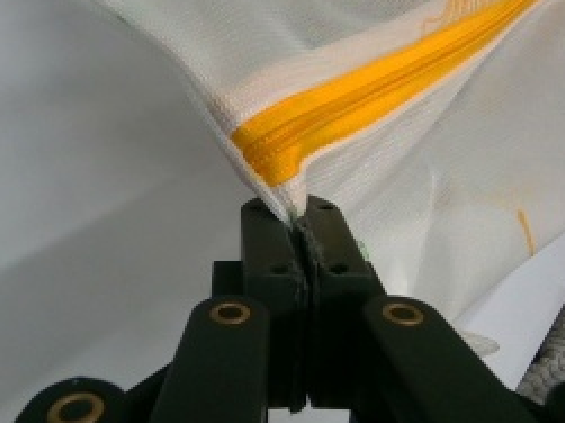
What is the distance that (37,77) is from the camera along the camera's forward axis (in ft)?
0.50

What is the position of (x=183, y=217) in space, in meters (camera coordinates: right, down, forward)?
(-0.033, 0.002, 0.160)

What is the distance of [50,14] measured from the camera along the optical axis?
0.532 ft

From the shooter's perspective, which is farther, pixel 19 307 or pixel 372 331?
pixel 19 307

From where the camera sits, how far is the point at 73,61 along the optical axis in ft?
0.53

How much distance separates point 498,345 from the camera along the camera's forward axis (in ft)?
0.69

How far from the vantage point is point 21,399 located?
0.400ft

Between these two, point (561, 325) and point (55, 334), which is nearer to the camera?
point (55, 334)

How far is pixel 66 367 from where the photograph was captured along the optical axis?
5.09 inches

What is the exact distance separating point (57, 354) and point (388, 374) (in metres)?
0.10

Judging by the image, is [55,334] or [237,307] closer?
[237,307]

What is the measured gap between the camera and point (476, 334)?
0.21 meters

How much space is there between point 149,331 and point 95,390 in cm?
8.7

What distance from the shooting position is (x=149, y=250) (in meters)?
0.15

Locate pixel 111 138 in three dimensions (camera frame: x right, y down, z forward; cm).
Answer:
(-5.7, -2.4, 15.8)

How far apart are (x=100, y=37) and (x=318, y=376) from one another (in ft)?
0.47
